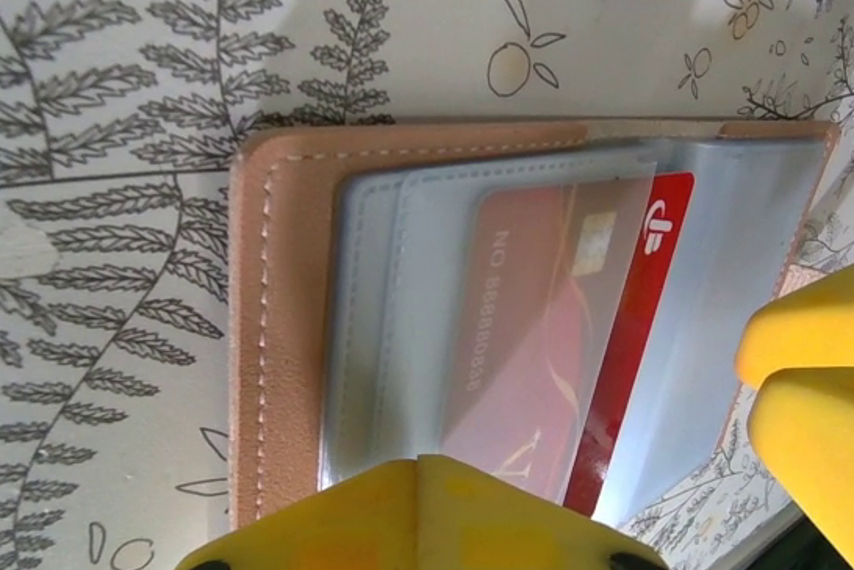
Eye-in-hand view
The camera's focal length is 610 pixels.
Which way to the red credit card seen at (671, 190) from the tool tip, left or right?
With the gripper as reference, the red credit card seen at (671, 190) sits to the right.
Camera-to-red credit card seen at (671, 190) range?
In camera coordinates, the red credit card seen at (671, 190) has a depth of 11.1 centimeters.
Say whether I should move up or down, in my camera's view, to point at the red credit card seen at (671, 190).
To be aimed dead at the red credit card seen at (671, 190), I should move in my camera view up.
